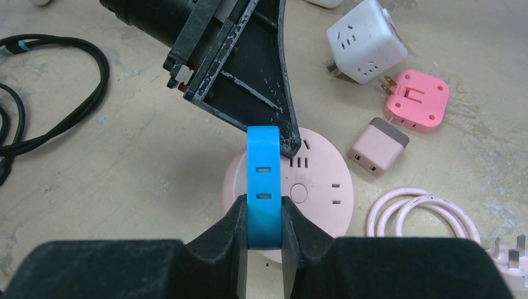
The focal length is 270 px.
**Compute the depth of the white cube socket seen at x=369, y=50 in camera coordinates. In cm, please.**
~26 centimetres

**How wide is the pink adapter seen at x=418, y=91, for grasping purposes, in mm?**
~65 millimetres

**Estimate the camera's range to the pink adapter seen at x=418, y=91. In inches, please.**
~11 inches

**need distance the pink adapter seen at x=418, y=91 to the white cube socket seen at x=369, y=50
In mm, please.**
~81 millimetres

